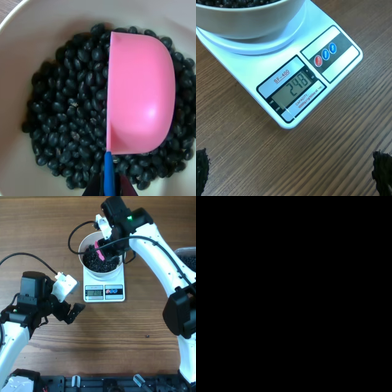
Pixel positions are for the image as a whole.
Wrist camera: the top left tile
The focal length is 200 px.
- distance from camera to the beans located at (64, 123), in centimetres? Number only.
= 16.2
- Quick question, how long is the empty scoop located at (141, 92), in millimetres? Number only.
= 71
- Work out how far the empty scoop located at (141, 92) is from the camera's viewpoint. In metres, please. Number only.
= 0.106
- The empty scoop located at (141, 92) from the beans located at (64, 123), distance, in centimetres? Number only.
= 8.0
